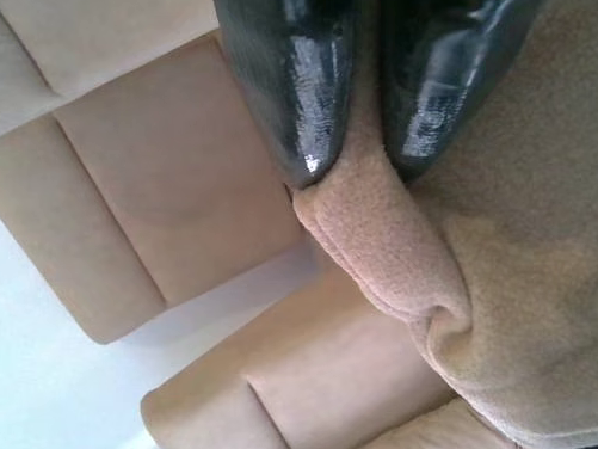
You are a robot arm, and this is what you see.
(1) Estimate how far from the lens the spot at pixel x=510, y=278 is. Give it in meters.
Solution: 0.097
(2) Now determine: the spot at pixel x=388, y=392 or the spot at pixel x=460, y=302, which is farther from the camera?
Solution: spot at pixel x=388, y=392
(3) How far away from the viewer does the spot at pixel x=195, y=139 sit? Give it in meters.
Solution: 1.135
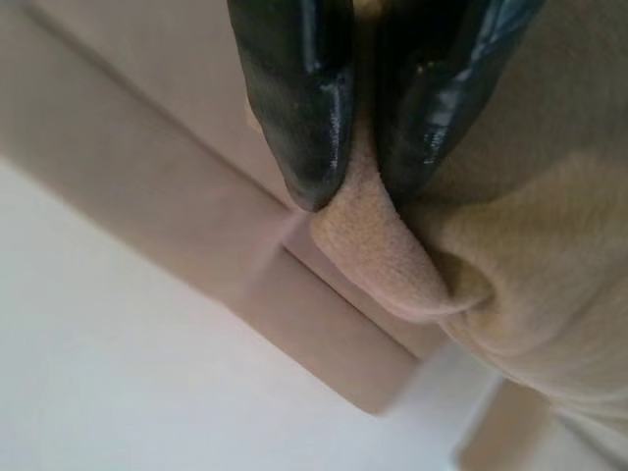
(4) Estimate how far from the lens the spot at pixel x=564, y=240 is. Give it in meters.
Solution: 0.082
(5) How far away from the viewer does the spot at pixel x=414, y=237 sit? Give it in meters.
Solution: 0.082
